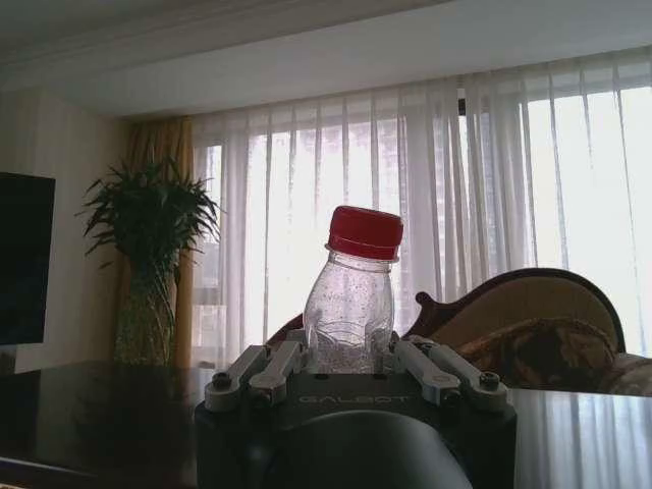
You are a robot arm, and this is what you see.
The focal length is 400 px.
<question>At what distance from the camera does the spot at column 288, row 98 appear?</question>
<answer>274.0 centimeters</answer>
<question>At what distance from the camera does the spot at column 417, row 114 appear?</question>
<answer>263.0 centimeters</answer>
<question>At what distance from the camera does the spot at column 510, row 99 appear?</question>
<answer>248.9 centimeters</answer>
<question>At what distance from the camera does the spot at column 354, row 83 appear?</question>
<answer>252.9 centimeters</answer>
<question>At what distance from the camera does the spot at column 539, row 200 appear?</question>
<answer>236.9 centimeters</answer>
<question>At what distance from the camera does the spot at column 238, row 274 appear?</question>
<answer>286.8 centimeters</answer>
